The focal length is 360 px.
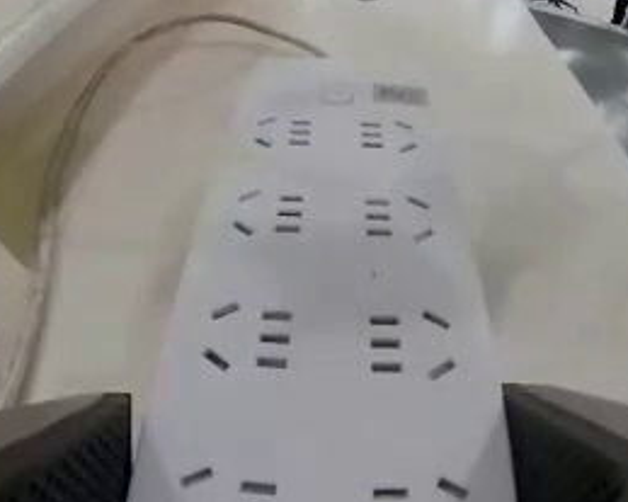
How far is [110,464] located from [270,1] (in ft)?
1.208

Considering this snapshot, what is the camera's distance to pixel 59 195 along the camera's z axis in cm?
15.9

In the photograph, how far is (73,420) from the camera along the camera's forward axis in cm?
7.0

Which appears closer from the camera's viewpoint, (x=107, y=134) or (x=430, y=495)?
(x=430, y=495)

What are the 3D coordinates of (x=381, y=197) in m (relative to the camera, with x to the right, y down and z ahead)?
(0.022, -0.017, 0.115)

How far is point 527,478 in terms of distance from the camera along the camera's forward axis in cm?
7.5

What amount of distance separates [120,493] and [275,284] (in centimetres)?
6.8

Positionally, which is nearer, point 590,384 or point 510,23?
point 590,384

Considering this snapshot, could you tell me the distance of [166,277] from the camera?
0.447ft

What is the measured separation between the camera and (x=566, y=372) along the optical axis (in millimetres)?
115

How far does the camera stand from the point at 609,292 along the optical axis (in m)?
0.131

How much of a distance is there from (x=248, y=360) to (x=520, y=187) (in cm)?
14.9

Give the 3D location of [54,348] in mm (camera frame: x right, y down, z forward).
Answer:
(-94, 38, 118)

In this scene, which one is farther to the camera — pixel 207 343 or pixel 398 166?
pixel 398 166

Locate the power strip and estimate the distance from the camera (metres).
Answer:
(328, 389), 0.093 metres

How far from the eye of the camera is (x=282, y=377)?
0.095 metres

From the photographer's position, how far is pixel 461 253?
0.352 feet

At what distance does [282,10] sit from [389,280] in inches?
11.52
